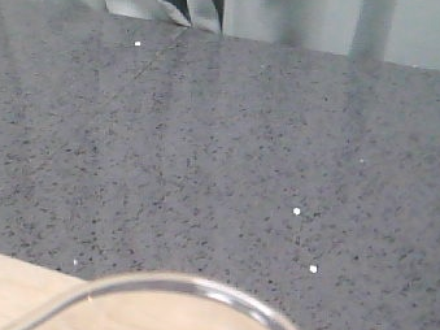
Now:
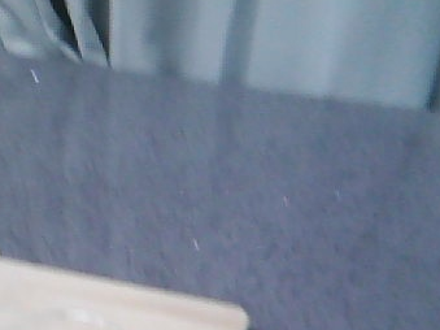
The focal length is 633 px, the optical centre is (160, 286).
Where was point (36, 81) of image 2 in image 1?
[138, 48]
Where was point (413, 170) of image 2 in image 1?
out of view
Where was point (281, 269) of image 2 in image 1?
[423, 312]
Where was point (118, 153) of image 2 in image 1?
[227, 144]
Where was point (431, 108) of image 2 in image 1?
out of view
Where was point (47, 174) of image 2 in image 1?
[142, 167]
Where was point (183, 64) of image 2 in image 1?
[310, 32]
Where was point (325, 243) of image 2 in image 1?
out of view
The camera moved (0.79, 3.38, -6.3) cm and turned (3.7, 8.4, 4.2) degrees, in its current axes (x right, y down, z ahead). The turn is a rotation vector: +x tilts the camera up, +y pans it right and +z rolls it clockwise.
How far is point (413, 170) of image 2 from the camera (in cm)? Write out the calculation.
Same point in image 1: out of view, so can't triangulate
Estimated depth ~ 46.7 cm
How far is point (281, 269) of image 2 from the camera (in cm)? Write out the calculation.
Same point in image 1: (423, 312)
Lens distortion: small
Corrected for the turn = (423, 312) rotated by (-3.7, -8.4, -4.2) degrees = (323, 336)
Parallax in y = 336 - 269 = 67 px
Pixels from centre = 336 - 286 = 50 px
Depth = (focal length * move down - pixels from centre * move ahead) / parallax = (633 * 3.38 - 50 * (-6.3)) / 67 = (2139.54 - (-315)) / 67 = 2454.54 / 67 = 36.6 cm
